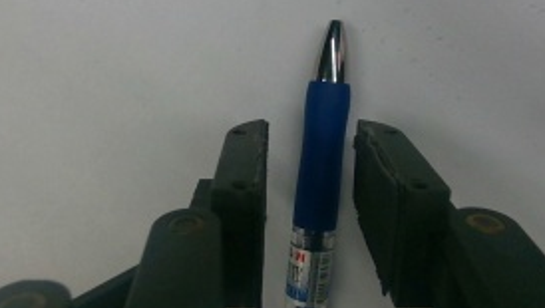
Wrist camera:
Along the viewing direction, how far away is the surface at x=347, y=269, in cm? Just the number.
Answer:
12.8
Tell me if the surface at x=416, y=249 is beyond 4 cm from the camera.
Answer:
Yes.
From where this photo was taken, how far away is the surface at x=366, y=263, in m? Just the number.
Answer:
0.127
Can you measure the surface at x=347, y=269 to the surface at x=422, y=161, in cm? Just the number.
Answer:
5.7
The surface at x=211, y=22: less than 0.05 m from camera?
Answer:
No.
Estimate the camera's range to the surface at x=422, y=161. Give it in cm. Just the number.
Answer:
8.2
